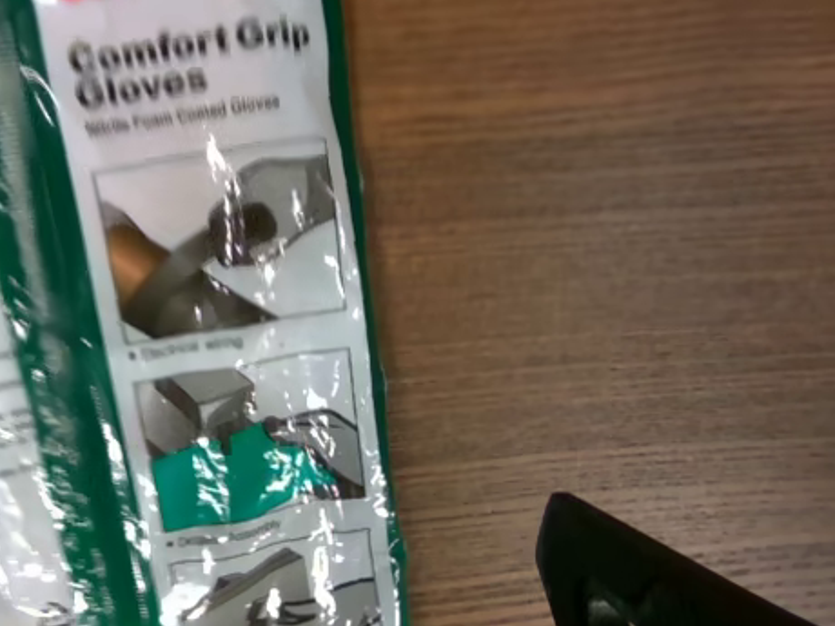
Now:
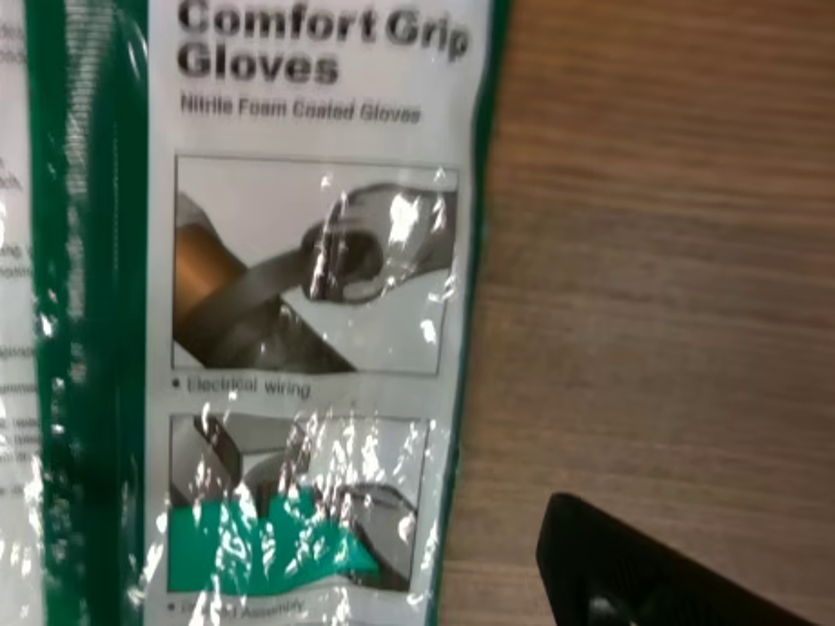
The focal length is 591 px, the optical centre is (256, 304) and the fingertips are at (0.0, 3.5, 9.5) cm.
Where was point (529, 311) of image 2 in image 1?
[420, 242]
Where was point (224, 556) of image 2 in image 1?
[203, 493]
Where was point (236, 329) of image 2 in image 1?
[172, 302]
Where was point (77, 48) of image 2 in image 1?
out of view
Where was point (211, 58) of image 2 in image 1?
[103, 90]
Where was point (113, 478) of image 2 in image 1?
[98, 444]
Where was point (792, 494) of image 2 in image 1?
[687, 357]
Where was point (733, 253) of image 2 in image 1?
[588, 160]
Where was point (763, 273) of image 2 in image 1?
[616, 172]
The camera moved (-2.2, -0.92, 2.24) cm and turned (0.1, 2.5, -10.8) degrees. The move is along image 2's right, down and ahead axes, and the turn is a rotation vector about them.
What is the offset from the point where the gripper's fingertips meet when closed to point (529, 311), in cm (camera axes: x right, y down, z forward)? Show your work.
Same point in image 1: (420, 242)
Lens distortion: small
With the camera's turn undone = (420, 242) rotated by (-0.1, -2.5, 10.8) degrees = (401, 273)
Parallax in x = 401 - 529 = -128 px
Pixels from centre = 401 - 256 = 145 px
Depth = (focal length * move right - pixels from centre * move ahead) / parallax = (591 * (-2.2) - 145 * 2.24) / (-128) = (-1300.2 - 324.8) / (-128) = -1625 / (-128) = 12.7 cm
Right of the camera = (x - centre x) * depth / focal length = (529 - 256) * 12.7 / 591 = 5.9 cm
Down from the camera = (y - centre y) * depth / focal length = (311 - 304) * 12.7 / 591 = 0.2 cm
From the fingertips = (right, down, depth) - fingertips = (5.9, 0.2, 12.7) - (0.0, 3.5, 9.5) = (5.9, -3.3, 3.2) cm
Would closing now pinch that exact spot? no
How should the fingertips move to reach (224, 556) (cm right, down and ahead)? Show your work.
Same point in image 1: (203, 493)
Lens distortion: small
With the camera's turn undone = (203, 493) rotated by (-0.1, -2.5, 10.8) degrees = (142, 479)
Parallax in x = 142 - 224 = -82 px
Pixels from centre = 142 - 256 = -114 px
Depth = (focal length * move right - pixels from centre * move ahead) / parallax = (591 * (-2.2) - (-114) * 2.24) / (-82) = (-1300.2 - (-255.36)) / (-82) = -1044.84 / (-82) = 12.7 cm
Right of the camera = (x - centre x) * depth / focal length = (224 - 256) * 12.7 / 591 = -0.7 cm
Down from the camera = (y - centre y) * depth / focal length = (556 - 304) * 12.7 / 591 = 5.4 cm
From the fingertips = (right, down, depth) - fingertips = (-0.7, 5.4, 12.7) - (0.0, 3.5, 9.5) = (-0.7, 1.9, 3.2) cm
Would closing now pinch that exact spot? no
